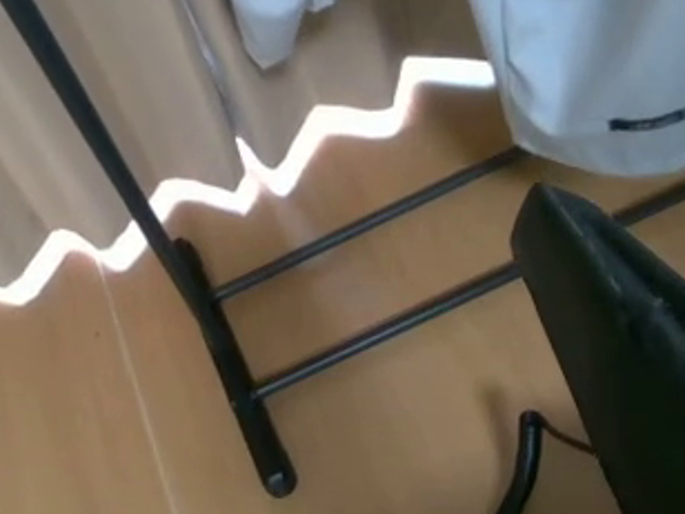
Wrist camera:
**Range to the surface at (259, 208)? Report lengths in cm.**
107.1 cm

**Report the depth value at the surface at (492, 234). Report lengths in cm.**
100.1 cm

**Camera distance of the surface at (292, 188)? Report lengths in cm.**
108.3 cm

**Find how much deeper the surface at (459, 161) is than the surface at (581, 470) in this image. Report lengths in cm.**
24.4 cm

